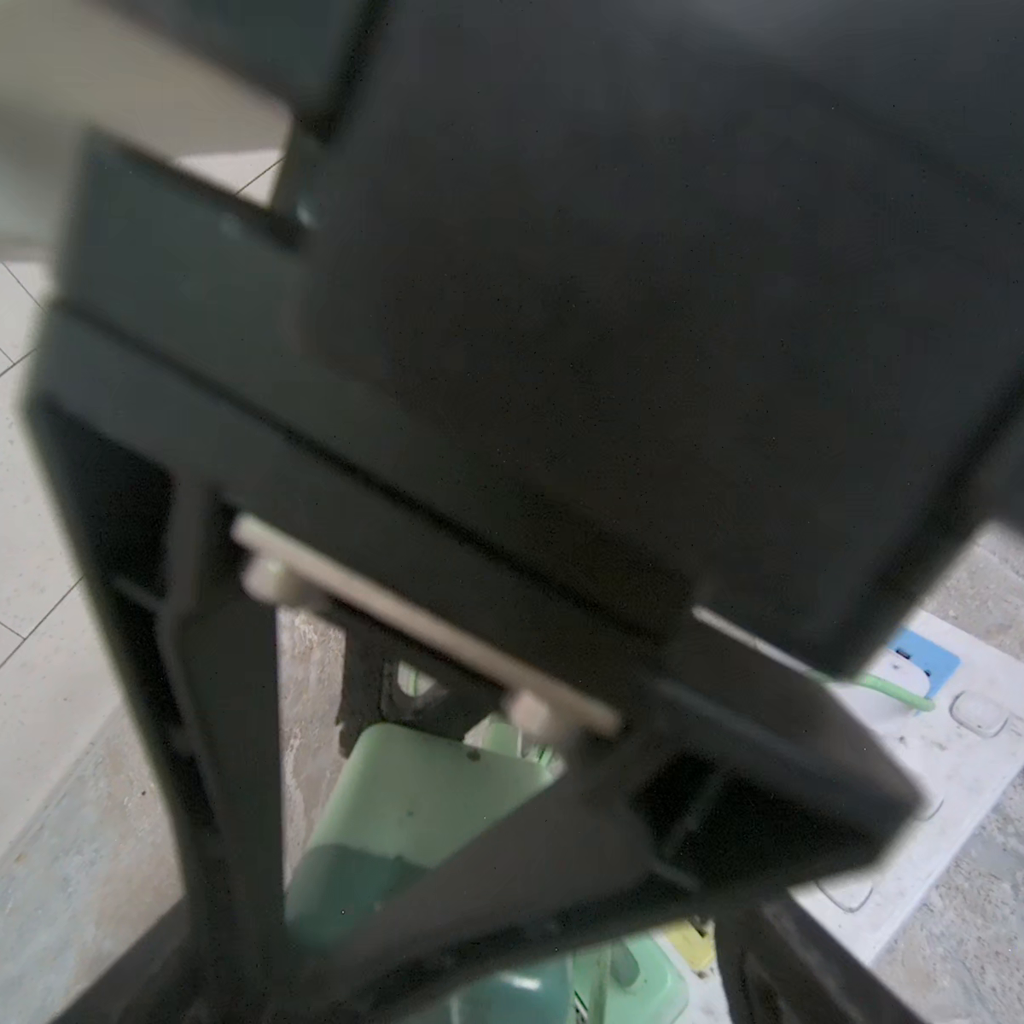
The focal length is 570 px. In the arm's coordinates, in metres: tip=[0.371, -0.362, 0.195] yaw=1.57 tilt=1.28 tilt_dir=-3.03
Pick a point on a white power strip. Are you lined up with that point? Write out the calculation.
White power strip: pixel (964, 748)
Going straight down, the gripper lands at: (484, 874)
Gap right in the image ≈ 0.140 m
Gap up in the image ≈ 0.072 m
Image right, in the arm's axes = (cos(yaw), sin(yaw)) = (cos(1.57), sin(1.57)) = (0.001, 1.000)
Image up, in the arm's axes = (-sin(yaw), cos(yaw)) = (-1.000, 0.001)
Move = gap right × image right + gap up × image up = 0.140 × (0.001, 1.000) + 0.072 × (-1.000, 0.001) = (-0.072, 0.140) m
Goal = tip + move = (0.371, -0.362) + (-0.072, 0.140) = (0.299, -0.222) m
Length of the move = √((-0.072)² + 0.140²) = 0.157 m
Lined up (within 0.02 m)? 0.157 ≥ 0.02, so no
